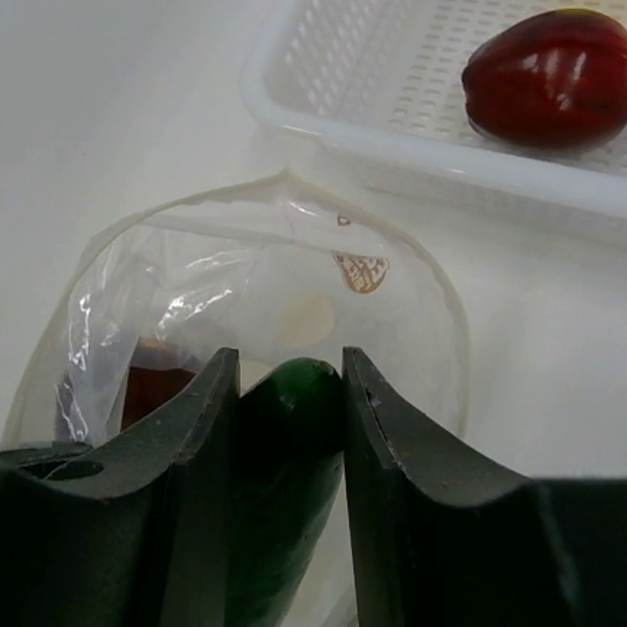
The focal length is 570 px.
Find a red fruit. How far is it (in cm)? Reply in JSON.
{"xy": [546, 84], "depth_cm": 28.2}
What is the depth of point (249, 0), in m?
0.462
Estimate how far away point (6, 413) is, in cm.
35.5
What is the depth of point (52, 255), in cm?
40.1
